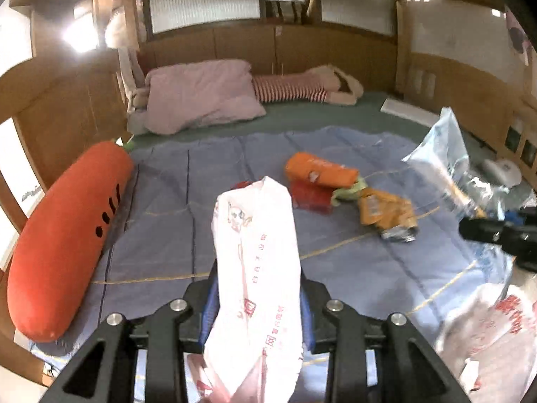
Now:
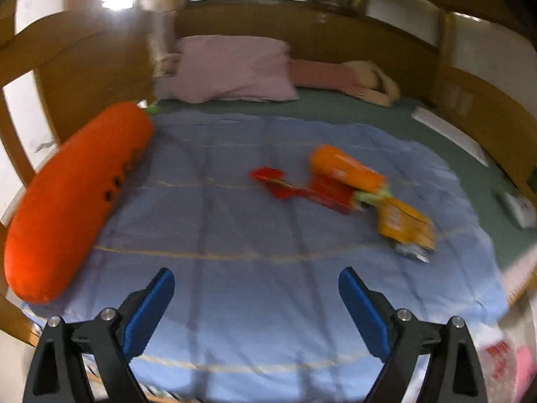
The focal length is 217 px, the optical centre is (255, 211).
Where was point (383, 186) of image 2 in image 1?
[358, 179]
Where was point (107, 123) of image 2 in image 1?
[89, 163]
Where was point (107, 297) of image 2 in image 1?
hidden
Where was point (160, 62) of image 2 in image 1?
[130, 98]
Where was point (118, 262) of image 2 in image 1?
[117, 293]
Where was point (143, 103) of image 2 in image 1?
[119, 140]
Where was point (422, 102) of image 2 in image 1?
[389, 94]
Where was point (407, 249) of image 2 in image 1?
[392, 232]
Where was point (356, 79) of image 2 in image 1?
[320, 84]
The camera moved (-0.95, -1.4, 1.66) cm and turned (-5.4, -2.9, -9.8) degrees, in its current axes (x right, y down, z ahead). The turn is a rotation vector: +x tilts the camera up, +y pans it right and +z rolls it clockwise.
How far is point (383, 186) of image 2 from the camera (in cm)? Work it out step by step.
Match in image 1: (358, 179)
Lens distortion: too large to triangulate
Depth by eye ≈ 36.2 cm
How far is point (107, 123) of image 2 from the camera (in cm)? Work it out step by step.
Match in image 1: (89, 163)
Lens distortion: too large to triangulate
Depth by eye ≈ 32.5 cm
